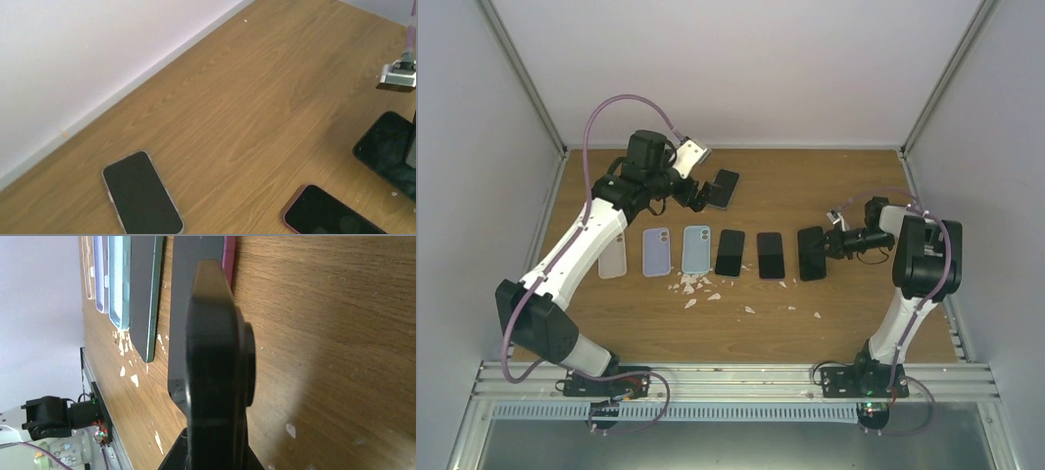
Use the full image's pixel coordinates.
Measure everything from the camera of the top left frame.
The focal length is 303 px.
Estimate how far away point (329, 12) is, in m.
0.623
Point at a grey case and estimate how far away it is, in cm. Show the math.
Position in the image: (142, 211)
Opposite edges: (117, 214), (167, 191)
Size in pixels = sqrt((167 - 117)**2 + (214 - 191)**2) = 55 px
True size ~ 7.3 cm
Distance = focal length * true size / size in pixels = 303 * 7.3 / 55 = 40.2 cm
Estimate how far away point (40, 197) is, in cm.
43.7
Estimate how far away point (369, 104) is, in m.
0.489
